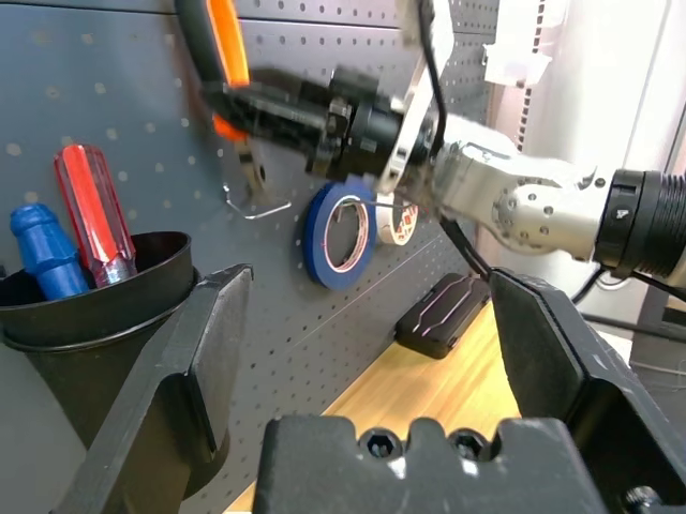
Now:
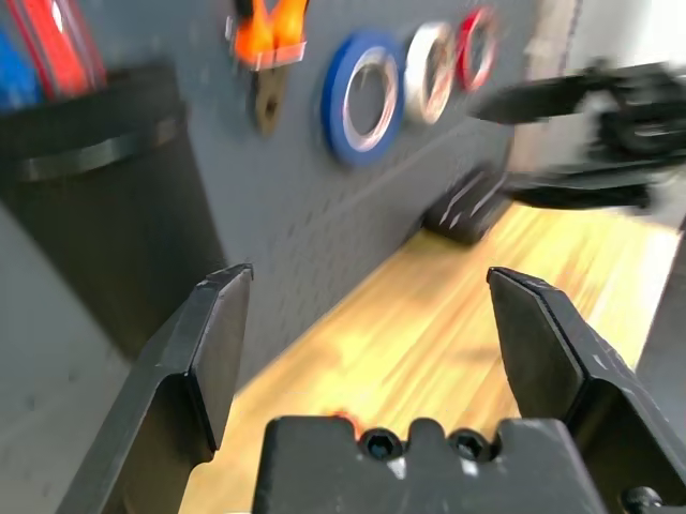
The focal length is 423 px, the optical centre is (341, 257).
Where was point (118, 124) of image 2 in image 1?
[143, 300]
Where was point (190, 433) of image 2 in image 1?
on the gripper
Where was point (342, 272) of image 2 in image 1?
[320, 387]
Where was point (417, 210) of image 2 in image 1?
[389, 324]
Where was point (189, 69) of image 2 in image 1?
[191, 220]
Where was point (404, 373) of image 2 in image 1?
hidden
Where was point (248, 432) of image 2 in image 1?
out of view
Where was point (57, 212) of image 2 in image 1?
[83, 372]
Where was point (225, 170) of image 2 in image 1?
hidden
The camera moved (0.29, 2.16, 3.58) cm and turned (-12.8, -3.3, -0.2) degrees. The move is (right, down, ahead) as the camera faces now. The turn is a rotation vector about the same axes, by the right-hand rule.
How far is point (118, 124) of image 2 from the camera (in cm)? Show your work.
In image 1: (143, 300)
Lens distortion: small
Without the rotation = (143, 300) rotated by (12.8, 3.3, 0.2) degrees = (172, 205)
Disparity in y = 205 - 124 = 81 px
Pixels from centre = 205 - 257 = -52 px
Depth = (focal length × move down - pixels from centre × move ahead) / disparity = (423 × 2.16 - (-52) × 3.58) / 81 = (913.68 - (-186.16)) / 81 = 1099.84 / 81 = 13.6 cm
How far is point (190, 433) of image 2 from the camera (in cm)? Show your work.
In image 1: it moves with the camera, so can't triangulate
Depth by eye ≈ 8.7 cm
